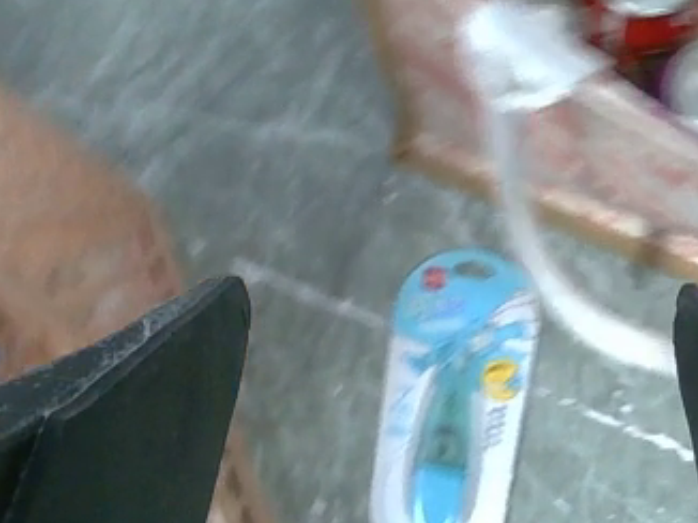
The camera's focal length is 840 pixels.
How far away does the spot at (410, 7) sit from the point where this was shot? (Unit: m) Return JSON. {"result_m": 0.302}
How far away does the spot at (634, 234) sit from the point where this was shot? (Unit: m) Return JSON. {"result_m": 0.447}
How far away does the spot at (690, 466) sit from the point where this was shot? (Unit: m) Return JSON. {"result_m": 0.416}
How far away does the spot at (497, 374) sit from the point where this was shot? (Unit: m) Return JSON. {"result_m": 0.449}
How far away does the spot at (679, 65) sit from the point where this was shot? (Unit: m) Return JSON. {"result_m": 0.352}
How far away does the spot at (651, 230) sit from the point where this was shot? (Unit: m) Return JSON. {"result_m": 0.443}
